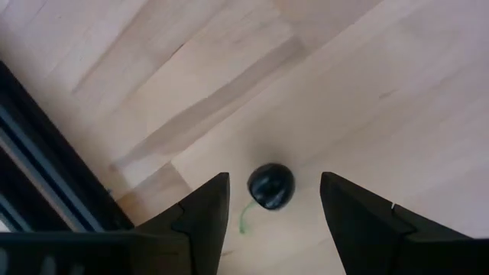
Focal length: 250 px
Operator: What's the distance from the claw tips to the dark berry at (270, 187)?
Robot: Looks like 2.1 cm.
